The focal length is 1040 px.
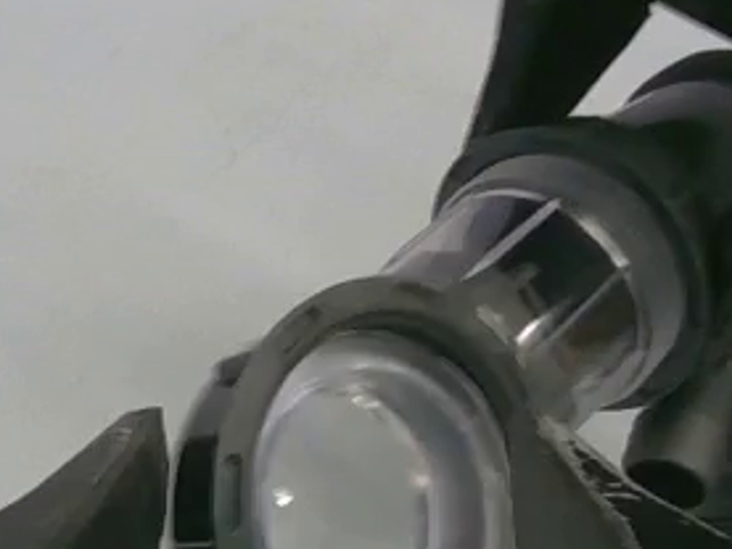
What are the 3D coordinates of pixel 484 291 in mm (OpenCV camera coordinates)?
(21, 3, 186)

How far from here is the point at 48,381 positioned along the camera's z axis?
470 millimetres

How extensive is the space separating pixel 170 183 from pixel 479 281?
0.396 metres

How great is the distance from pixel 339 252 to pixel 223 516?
0.380 m

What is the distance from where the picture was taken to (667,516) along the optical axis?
107 mm

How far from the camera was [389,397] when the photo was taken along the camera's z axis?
16.8 centimetres

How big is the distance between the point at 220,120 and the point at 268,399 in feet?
1.498

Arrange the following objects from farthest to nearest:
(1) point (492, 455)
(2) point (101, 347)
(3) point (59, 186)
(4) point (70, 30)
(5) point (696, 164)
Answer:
(4) point (70, 30) → (3) point (59, 186) → (2) point (101, 347) → (5) point (696, 164) → (1) point (492, 455)

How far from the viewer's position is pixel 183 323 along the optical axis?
494 mm

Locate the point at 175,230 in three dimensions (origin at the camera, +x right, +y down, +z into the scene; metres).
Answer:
(-0.098, -0.022, 0.536)

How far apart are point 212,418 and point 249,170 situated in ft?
1.376

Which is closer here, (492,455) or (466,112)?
(492,455)

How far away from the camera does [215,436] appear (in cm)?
15.5

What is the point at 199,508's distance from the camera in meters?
0.150

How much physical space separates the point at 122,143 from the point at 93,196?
1.73 inches

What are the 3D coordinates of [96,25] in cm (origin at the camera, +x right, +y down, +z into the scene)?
(-17.0, -15.7, 65.8)

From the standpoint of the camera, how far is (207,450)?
0.153 meters

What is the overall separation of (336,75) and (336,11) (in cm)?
6.7

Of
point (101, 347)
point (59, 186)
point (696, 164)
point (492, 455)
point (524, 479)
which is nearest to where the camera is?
point (524, 479)

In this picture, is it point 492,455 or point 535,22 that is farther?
point 535,22

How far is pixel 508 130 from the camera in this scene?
22.4 centimetres

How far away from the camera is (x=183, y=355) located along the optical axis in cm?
48.1

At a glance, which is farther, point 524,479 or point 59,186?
point 59,186
